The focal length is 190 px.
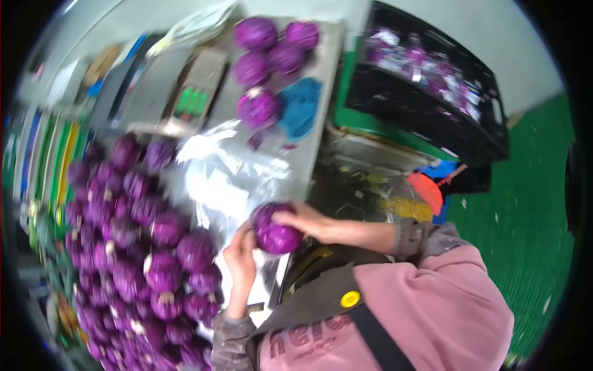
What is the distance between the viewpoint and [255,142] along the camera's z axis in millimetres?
506

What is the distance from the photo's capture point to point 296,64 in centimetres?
45.8

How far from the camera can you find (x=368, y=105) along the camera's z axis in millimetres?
506

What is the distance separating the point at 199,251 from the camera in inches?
15.88

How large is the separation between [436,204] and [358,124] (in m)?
0.975

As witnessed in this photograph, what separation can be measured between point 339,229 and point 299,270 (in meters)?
0.216

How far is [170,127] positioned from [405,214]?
1442mm

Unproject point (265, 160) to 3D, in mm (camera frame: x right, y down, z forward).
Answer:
(-70, -79, 513)

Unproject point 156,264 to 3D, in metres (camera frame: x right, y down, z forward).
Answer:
(-0.319, 0.177, 0.342)

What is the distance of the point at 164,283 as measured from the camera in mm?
339

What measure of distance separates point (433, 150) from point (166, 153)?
1.002 m

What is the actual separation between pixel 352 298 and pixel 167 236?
453 mm

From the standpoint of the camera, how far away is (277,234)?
12.72 inches

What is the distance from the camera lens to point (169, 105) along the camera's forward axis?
448 mm

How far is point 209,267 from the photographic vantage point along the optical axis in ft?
1.429

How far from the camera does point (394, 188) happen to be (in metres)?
1.230

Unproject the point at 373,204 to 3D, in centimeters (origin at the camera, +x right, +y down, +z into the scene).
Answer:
(55.8, 10.1, 118.5)

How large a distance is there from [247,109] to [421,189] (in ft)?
4.114
